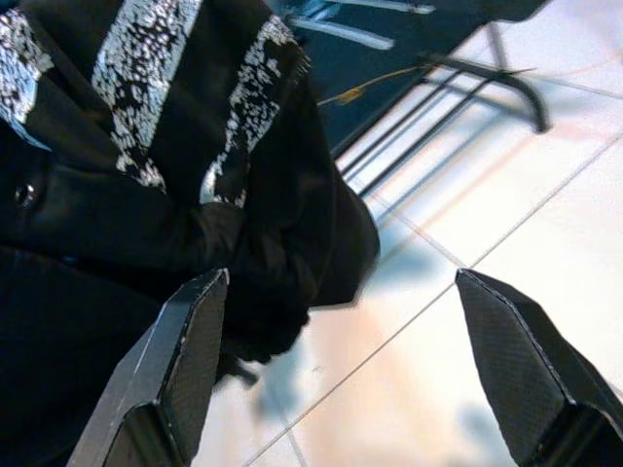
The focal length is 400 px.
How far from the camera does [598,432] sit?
67mm

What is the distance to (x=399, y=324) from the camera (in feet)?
2.786

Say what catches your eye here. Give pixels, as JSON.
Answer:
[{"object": "striped cloth", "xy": [146, 185]}]

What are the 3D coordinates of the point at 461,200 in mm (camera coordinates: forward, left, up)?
(935, -356, 68)

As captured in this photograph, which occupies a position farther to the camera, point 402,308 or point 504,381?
point 402,308

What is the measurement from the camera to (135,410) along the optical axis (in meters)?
0.066

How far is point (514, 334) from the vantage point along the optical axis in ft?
0.276

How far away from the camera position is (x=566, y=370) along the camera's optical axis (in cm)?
7.2

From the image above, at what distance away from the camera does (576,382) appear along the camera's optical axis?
7.0 centimetres

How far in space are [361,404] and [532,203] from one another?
558 millimetres

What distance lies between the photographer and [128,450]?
63 millimetres

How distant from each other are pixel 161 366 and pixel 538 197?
93.1cm

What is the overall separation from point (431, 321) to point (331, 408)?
0.281 meters

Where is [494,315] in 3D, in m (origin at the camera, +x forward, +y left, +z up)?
(0.094, -0.043, -0.020)

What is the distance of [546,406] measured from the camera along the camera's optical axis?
0.072 metres

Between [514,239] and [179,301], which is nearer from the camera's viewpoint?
[179,301]

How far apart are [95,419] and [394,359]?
81.3 centimetres

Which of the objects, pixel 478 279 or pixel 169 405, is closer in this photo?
pixel 169 405
